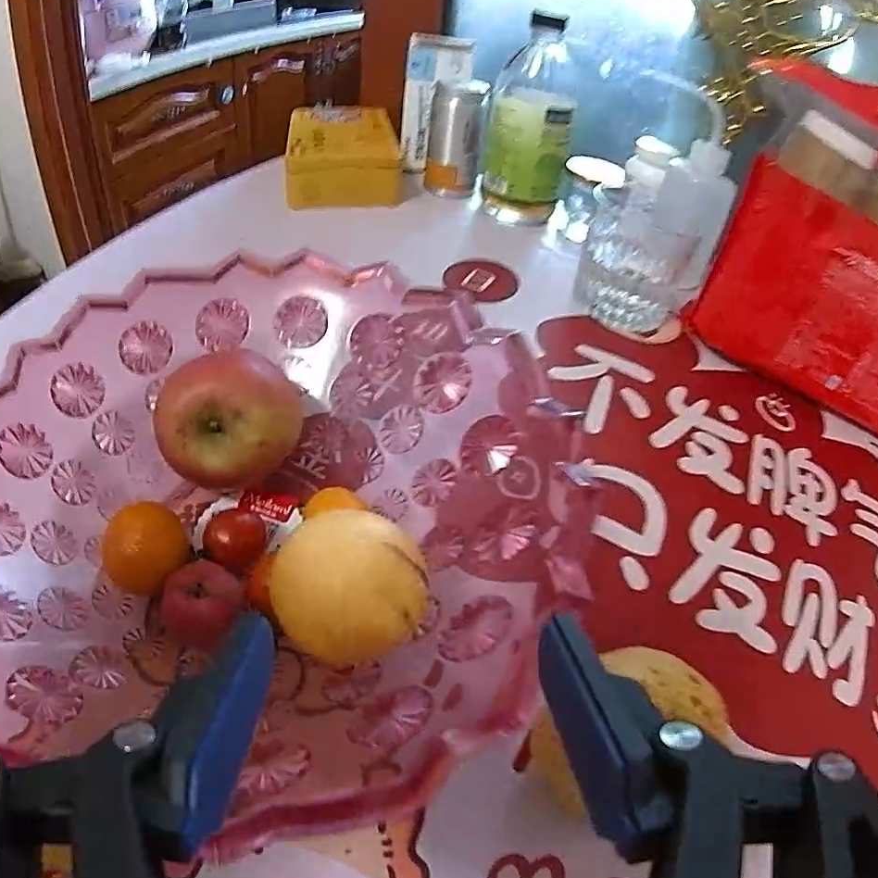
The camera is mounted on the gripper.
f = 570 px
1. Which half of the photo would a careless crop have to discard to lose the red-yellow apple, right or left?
left
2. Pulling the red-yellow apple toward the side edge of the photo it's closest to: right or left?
left
